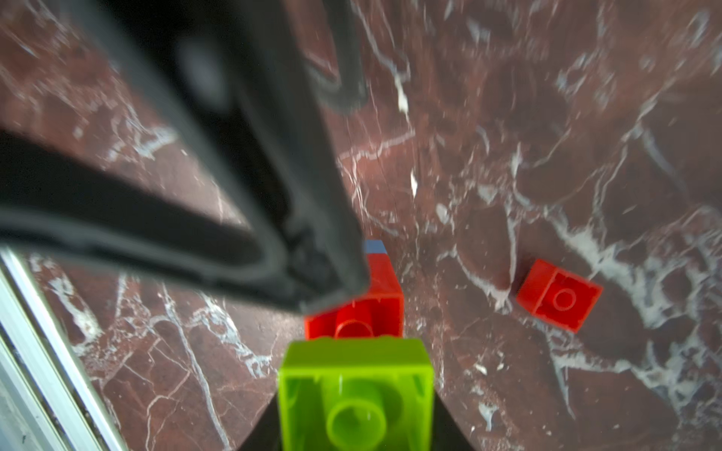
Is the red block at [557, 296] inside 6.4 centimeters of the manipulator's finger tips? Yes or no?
no
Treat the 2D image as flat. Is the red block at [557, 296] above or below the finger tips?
above
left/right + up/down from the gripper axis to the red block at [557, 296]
12.8 centimeters to the right, 2.4 centimeters down
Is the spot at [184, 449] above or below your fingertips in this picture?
below
